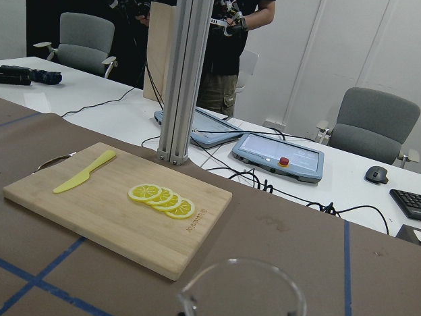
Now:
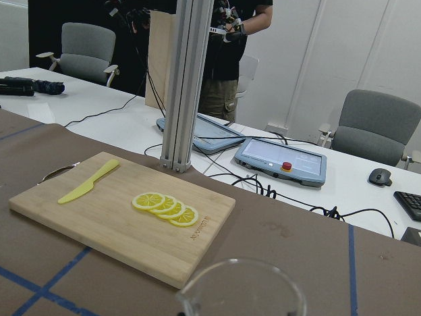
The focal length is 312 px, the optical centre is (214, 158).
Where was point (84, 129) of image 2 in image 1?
[81, 120]
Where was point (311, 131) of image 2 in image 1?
[309, 127]
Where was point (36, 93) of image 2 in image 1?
[32, 82]
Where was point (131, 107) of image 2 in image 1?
[129, 99]
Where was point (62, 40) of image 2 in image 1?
[60, 30]
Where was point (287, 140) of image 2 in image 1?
[285, 136]
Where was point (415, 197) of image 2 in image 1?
[410, 195]
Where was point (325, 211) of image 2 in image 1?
[321, 206]
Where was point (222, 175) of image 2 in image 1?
[219, 169]
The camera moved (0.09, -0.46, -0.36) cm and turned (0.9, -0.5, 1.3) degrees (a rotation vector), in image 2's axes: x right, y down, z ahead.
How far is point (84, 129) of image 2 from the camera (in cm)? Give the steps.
Same point in image 1: (81, 120)
Lens distortion: small
Corrected for the turn = (81, 120) rotated by (-0.9, 0.5, -1.3) degrees = (84, 128)
Disparity in y = 128 − 129 = -1 px, too small to triangulate
Depth ≈ 108.4 cm
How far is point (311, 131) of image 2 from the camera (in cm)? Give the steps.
Same point in image 1: (309, 127)
Lens distortion: small
Corrected for the turn = (309, 127) rotated by (-0.9, 0.5, -1.3) degrees = (311, 130)
Disparity in y = 130 − 131 = -1 px, too small to triangulate
Depth ≈ 253.5 cm
